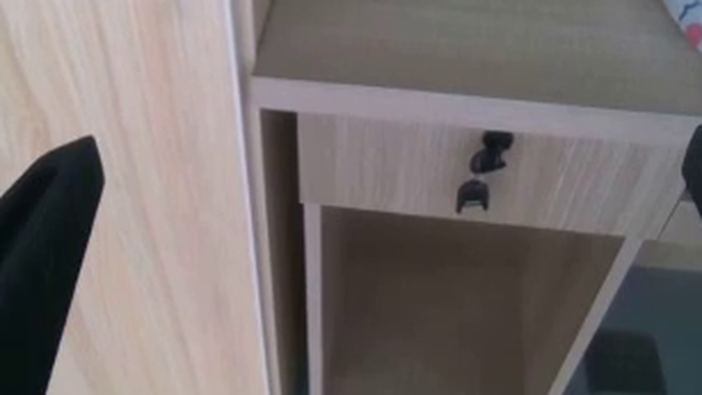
Relative to the camera, point (209, 197) sits at a depth of 59.8cm.
Measured from the camera, point (652, 359) is 115.7cm away.
As far as I can tell, point (323, 391) is 93.3cm from the camera.
The distance of point (323, 391) from point (252, 81) is about 53.2cm.
Point (485, 240) lies at roughly 111.7cm from the camera.
